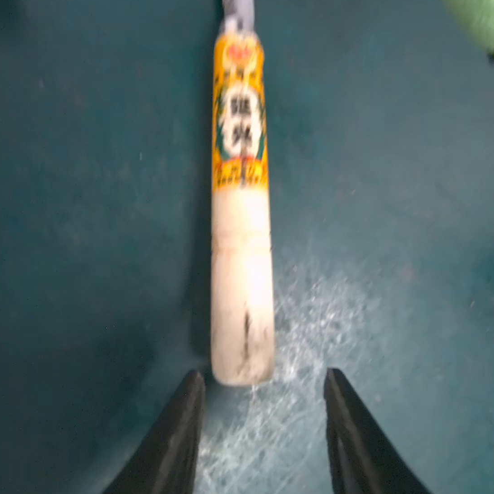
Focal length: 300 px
fingers to the sickle near column 241, row 240 how far
(Unit: cm) A rough figure will do. Answer in JSON.
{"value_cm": 5}

